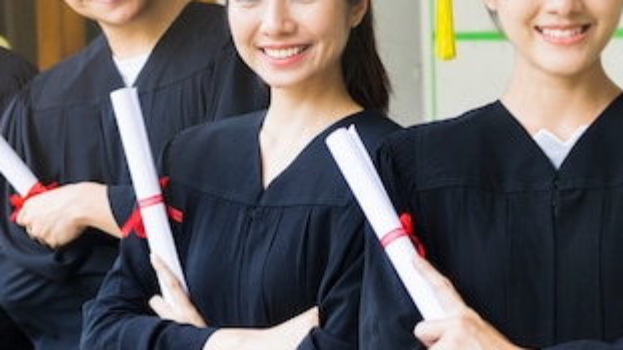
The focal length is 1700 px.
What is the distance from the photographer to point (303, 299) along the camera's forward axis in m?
2.21

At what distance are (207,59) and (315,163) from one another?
2.41 ft

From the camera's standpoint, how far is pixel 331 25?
90.2 inches

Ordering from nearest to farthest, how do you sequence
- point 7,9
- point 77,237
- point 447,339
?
point 447,339 < point 77,237 < point 7,9

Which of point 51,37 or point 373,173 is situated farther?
point 51,37

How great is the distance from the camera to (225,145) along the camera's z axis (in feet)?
7.89

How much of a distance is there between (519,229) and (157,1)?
125cm

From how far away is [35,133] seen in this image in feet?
10.0

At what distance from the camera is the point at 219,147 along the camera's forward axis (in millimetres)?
2408

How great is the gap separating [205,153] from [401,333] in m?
0.58

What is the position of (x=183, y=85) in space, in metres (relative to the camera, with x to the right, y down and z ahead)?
(-0.22, -0.16, 2.94)

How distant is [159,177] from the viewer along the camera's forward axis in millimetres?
2485

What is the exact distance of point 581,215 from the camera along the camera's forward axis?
1931mm

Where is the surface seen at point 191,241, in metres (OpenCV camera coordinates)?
(-0.17, 0.09, 2.37)

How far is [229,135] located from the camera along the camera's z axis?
2.42m

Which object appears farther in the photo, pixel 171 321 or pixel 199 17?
pixel 199 17

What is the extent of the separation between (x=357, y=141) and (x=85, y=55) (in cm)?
117

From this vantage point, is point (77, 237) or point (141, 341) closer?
point (141, 341)

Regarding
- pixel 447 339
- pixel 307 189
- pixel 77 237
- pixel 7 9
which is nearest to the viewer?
pixel 447 339

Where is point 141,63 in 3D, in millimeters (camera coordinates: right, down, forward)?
(-302, -199, 3013)

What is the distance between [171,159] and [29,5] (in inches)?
272

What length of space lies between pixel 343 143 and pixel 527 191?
0.74ft

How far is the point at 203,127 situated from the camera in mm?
2506
